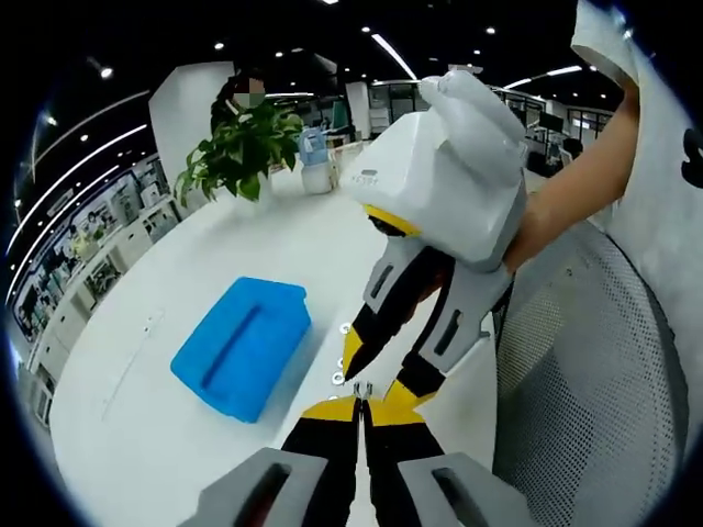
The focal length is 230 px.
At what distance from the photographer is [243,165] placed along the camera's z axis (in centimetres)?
46.3

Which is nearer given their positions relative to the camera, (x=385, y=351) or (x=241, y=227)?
(x=385, y=351)

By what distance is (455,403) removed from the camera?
191mm

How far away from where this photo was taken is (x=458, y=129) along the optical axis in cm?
5.3

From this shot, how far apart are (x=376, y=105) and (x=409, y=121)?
20.282 ft

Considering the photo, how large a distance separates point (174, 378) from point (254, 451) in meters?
0.180

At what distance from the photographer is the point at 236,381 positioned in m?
0.229

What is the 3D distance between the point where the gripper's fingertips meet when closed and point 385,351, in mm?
136

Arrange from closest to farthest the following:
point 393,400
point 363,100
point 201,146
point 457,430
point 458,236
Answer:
point 458,236
point 393,400
point 457,430
point 201,146
point 363,100

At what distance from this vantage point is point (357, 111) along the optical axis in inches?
180.92

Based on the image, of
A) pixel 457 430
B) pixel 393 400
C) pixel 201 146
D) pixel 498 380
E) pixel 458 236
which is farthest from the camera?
pixel 201 146

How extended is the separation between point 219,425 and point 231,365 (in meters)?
0.082

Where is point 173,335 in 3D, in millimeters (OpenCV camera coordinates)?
(-330, 91, 294)

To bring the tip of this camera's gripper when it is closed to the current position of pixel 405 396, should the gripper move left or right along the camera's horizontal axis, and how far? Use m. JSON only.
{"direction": "right", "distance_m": 0.023}

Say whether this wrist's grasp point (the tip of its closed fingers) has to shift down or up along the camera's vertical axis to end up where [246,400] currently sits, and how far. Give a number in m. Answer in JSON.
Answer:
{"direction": "down", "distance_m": 0.053}

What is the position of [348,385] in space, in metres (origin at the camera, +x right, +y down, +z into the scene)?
(-0.015, 0.106, 0.222)

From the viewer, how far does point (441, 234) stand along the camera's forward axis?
0.078 m

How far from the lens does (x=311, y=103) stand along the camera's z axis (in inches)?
165.23

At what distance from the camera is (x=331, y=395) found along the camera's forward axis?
0.704 ft

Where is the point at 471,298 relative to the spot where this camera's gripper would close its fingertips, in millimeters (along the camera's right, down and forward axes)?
(51, -51, -8)

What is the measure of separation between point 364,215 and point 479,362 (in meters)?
0.392

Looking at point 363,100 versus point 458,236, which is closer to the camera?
point 458,236

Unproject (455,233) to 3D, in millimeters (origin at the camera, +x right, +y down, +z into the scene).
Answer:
(33, -18, 77)

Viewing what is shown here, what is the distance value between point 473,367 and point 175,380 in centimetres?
39.1

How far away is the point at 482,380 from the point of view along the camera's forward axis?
203 mm

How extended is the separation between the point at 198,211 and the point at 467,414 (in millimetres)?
1165

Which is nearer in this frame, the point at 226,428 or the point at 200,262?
the point at 226,428
